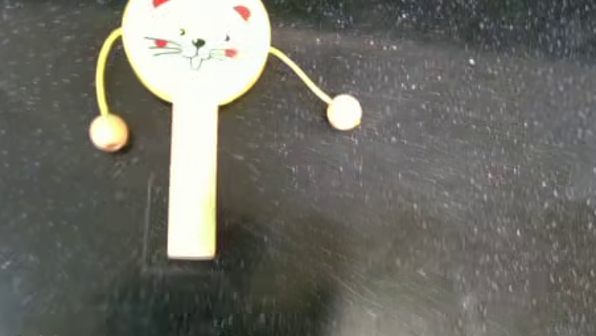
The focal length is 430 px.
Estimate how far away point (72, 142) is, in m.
0.146
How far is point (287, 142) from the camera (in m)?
0.155
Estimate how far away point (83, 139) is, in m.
0.147
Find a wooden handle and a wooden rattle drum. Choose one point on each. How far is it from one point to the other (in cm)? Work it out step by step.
Wooden handle: at (190, 244), depth ≈ 13.2 cm
Wooden rattle drum: at (193, 32), depth ≈ 14.4 cm
Gap in the image plane ≈ 7.0 cm
Depth gap = 14.4 - 13.2 = 1.2 cm
Total distance = √(gap in the image plane² + depth gap²) = √(7.0² + 1.2²) = 7.1 cm
